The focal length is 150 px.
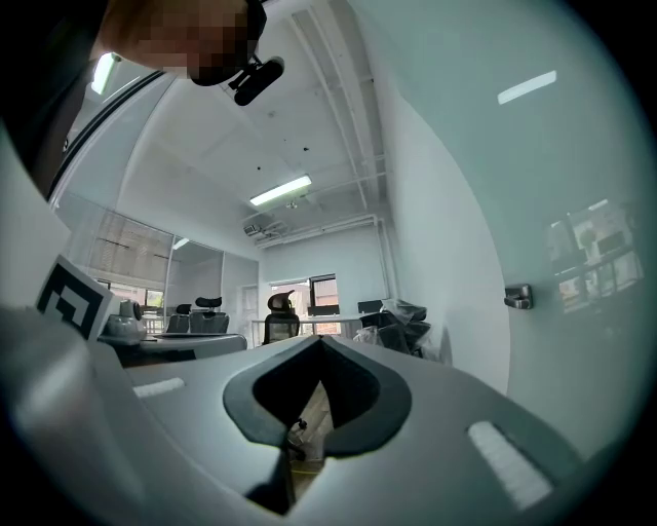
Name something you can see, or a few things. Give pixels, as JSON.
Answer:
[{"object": "door", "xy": [575, 204]}]

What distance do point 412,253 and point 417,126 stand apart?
1.730 meters

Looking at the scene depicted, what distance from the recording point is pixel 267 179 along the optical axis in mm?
3163

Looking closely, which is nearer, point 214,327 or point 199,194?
point 214,327

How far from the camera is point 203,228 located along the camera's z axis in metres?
2.919

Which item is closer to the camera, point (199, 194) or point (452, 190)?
point (452, 190)

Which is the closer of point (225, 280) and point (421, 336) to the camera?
point (421, 336)

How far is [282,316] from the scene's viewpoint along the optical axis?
1.196 m

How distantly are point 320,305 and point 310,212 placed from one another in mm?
2632

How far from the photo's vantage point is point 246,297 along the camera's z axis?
12.677 feet

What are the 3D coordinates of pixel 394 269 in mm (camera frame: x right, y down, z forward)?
(1564, 210, 3327)

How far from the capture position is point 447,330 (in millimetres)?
1139

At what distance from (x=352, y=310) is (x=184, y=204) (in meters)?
4.377

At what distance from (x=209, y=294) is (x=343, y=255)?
3.245 metres

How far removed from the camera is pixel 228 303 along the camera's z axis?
3.285 m

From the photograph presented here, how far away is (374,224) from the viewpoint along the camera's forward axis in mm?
3715

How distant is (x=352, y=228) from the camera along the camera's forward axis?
3.920 m

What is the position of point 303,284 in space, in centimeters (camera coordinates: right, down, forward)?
(-62.5, 67.0, 432.7)
